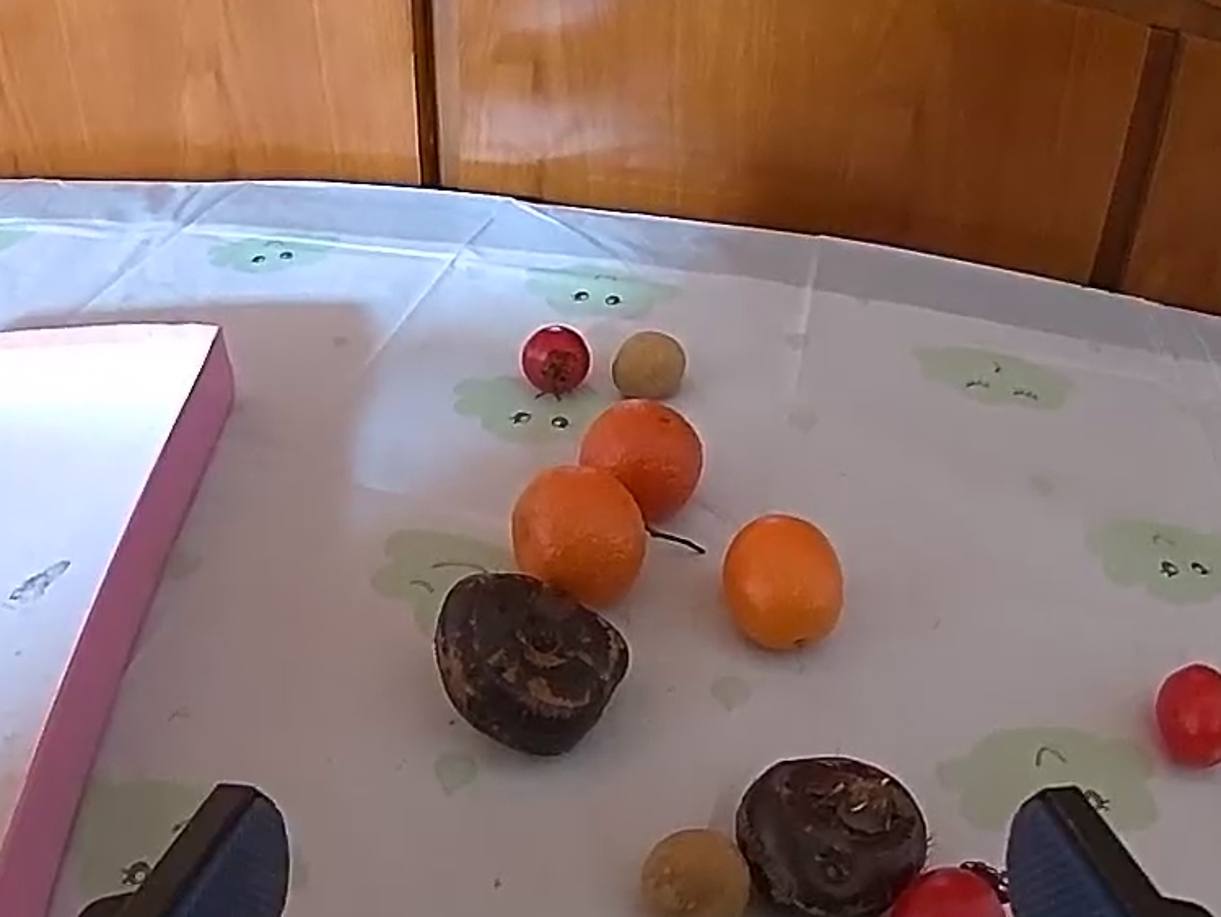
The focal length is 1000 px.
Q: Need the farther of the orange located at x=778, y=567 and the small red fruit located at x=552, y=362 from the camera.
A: The small red fruit is further away.
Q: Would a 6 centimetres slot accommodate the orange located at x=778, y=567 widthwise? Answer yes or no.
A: yes
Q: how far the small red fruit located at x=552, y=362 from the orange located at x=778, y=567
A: Roughly 13.6 centimetres.
